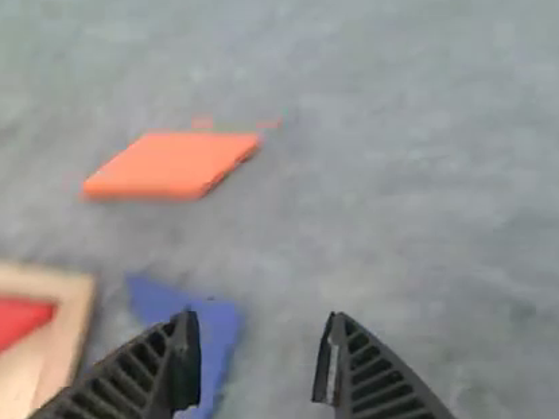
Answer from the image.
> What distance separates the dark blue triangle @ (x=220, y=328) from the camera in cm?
About 22.0 centimeters
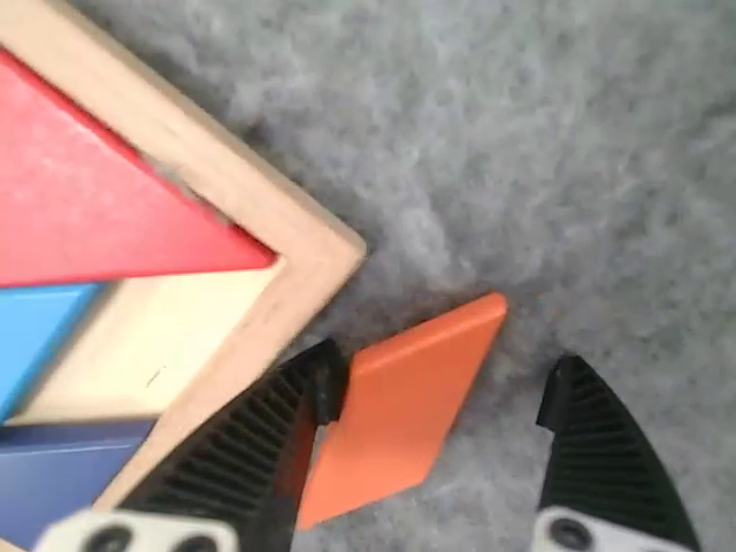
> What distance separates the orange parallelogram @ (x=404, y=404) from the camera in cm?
About 12.2 centimeters
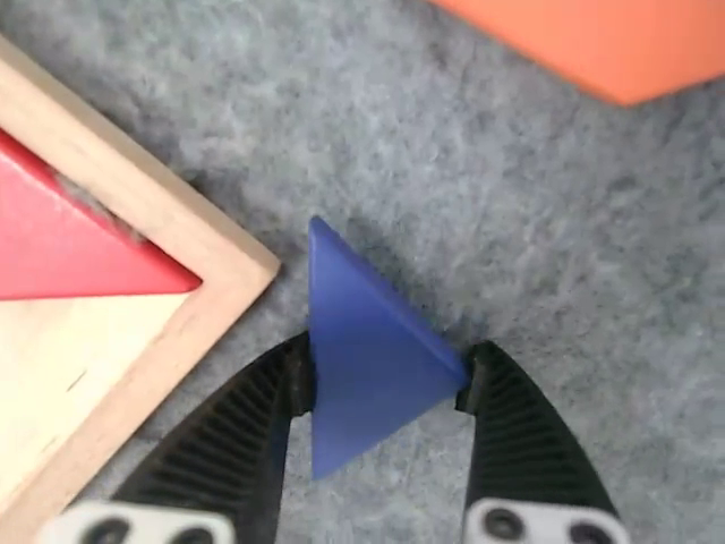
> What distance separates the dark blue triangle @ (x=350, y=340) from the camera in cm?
About 11.6 centimeters
